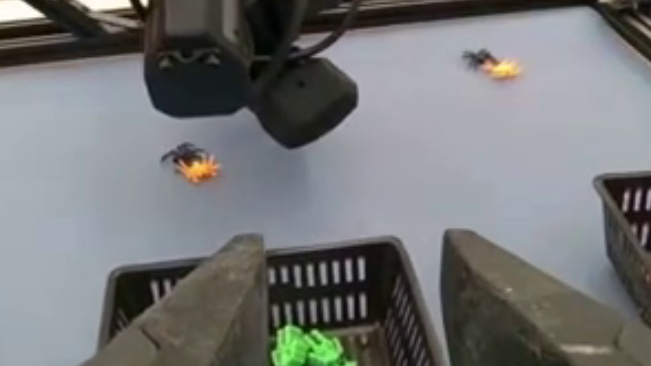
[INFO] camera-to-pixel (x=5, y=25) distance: 71.4 cm.
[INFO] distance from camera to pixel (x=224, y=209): 49.7 cm.
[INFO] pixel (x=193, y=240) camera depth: 47.0 cm.
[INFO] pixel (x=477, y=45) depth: 67.6 cm.
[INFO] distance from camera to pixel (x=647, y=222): 43.4 cm.
